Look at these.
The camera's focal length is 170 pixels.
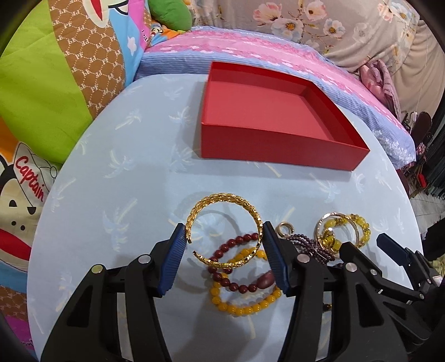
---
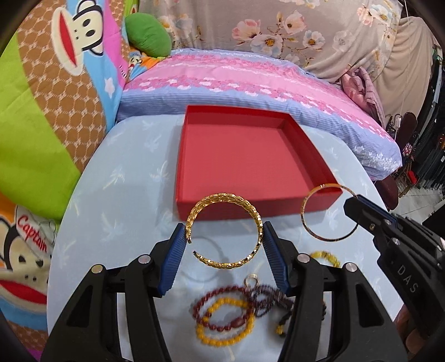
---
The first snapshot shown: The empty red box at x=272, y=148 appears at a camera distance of 7 in.
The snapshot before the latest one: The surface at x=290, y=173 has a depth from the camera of 8 in.
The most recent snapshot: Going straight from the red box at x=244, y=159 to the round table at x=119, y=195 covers 9 in.
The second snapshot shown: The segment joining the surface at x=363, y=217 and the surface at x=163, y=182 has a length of 10 in.
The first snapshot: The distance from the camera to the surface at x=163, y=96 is 11 in.
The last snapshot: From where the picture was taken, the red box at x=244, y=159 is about 12 in away.
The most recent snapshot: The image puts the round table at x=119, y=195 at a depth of 9 in.
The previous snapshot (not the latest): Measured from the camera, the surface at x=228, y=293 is 5 in away.
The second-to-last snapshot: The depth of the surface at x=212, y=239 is 6 in.
